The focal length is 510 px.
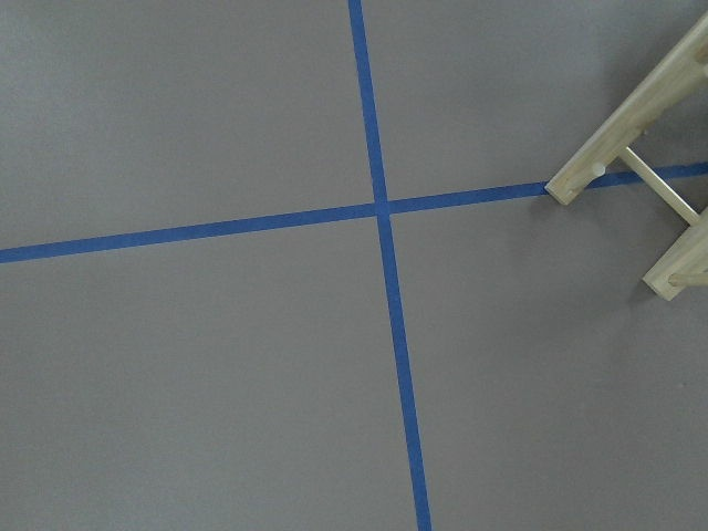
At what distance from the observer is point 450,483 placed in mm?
364

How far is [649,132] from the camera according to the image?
38.6 cm

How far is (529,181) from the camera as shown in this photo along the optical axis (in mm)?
374

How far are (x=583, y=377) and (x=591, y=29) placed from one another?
25.6 centimetres

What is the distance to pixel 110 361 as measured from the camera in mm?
357

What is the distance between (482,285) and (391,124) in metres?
0.134

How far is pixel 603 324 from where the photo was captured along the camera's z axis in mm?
371

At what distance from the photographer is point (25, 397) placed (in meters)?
0.356

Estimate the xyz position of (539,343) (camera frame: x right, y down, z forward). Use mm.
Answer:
(132, 53, 367)

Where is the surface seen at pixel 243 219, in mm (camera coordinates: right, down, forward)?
(-79, -35, 366)

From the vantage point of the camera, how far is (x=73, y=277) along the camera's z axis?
360 millimetres

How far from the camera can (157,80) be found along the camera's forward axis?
1.210ft

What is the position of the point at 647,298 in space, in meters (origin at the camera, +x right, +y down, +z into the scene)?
(0.215, 0.022, 0.376)

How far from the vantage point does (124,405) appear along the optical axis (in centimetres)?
35.8

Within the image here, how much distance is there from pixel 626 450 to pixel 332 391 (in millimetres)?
217

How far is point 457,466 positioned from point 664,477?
0.151 m

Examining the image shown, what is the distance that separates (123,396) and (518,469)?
283mm

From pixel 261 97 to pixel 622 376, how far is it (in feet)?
1.081
